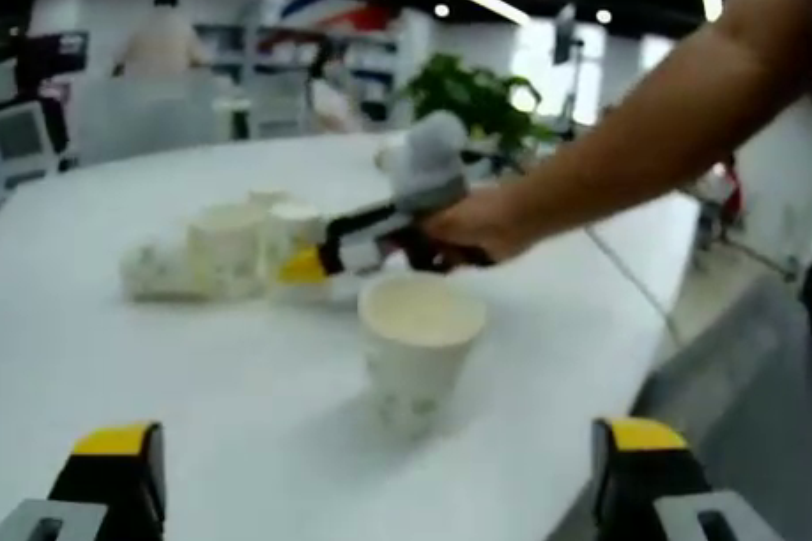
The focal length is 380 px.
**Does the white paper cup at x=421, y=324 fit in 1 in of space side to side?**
no

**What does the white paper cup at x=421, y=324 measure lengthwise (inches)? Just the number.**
4

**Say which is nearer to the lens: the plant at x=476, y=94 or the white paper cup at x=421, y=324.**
white paper cup

